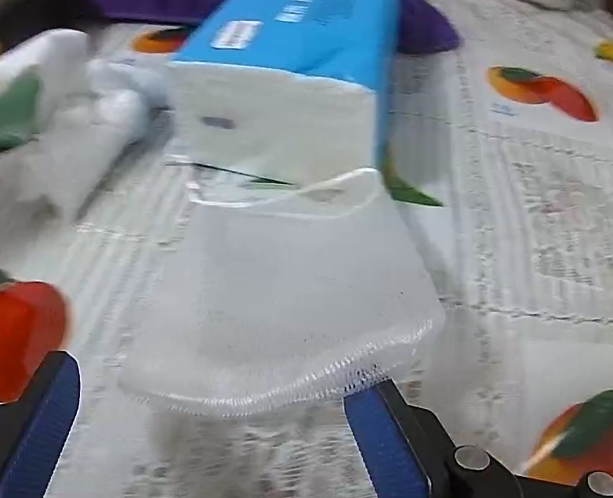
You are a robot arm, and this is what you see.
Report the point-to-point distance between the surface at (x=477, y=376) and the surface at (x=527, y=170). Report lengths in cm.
12.5 centimetres

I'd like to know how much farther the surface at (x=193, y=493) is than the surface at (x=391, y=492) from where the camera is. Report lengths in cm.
3.9 centimetres

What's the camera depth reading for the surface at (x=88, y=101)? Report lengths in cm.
21.6 centimetres

